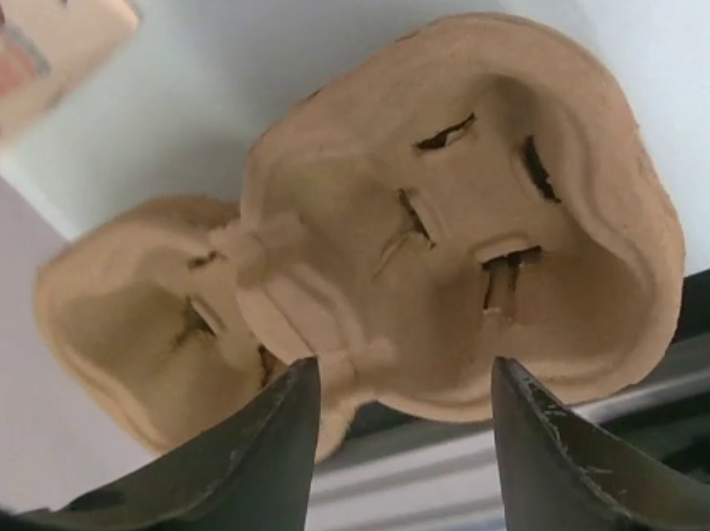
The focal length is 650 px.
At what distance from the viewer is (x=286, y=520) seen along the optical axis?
10.3cm

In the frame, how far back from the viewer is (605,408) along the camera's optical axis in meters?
0.258

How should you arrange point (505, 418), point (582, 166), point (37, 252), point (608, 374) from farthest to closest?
point (37, 252) → point (608, 374) → point (582, 166) → point (505, 418)

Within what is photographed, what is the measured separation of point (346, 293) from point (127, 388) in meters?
0.103

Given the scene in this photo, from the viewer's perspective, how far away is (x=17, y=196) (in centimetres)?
29.3

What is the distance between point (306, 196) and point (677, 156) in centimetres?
11.3

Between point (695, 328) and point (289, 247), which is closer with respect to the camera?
point (289, 247)

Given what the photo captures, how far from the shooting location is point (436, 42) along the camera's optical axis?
5.46 inches

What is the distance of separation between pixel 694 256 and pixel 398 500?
0.648ft

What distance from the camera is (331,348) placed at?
0.643 feet

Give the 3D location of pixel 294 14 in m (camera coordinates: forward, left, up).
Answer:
(0.205, 0.018, 0.078)

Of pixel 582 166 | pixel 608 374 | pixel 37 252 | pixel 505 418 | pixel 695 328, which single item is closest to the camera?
pixel 505 418

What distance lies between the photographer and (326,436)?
22.7cm

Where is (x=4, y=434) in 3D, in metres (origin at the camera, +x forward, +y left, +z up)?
(0.308, 0.158, -0.077)

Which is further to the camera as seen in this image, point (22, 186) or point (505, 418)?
point (22, 186)

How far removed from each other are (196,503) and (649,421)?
0.784 feet

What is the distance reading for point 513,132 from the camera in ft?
0.603

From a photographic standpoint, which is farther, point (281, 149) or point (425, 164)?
point (425, 164)

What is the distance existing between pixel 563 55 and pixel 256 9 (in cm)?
11.3

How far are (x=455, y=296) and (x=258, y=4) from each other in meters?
0.111

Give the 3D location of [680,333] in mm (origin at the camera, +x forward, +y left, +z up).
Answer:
(247, -129, -27)

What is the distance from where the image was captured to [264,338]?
0.663 feet

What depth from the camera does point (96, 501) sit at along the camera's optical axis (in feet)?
0.225
